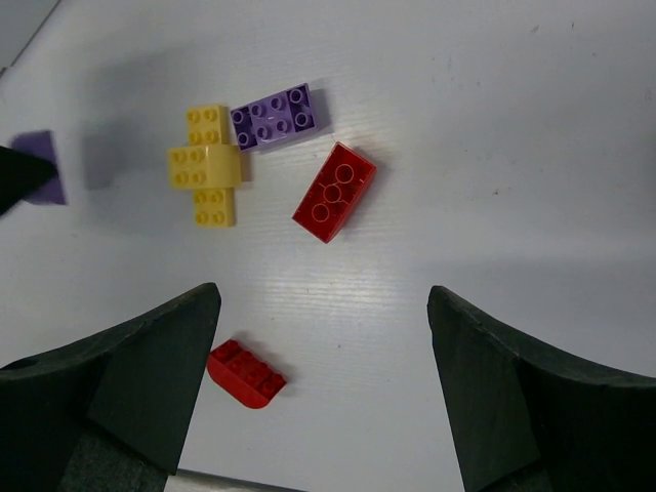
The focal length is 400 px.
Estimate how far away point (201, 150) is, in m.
0.295
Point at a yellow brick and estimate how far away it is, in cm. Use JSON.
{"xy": [197, 166], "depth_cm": 30.0}
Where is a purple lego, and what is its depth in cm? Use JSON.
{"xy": [283, 115], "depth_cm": 28.2}
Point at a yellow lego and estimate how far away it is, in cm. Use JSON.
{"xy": [212, 204], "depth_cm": 32.2}
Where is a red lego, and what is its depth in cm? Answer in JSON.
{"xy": [338, 189], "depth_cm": 27.5}
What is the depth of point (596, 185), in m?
0.243
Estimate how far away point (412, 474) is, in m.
0.315
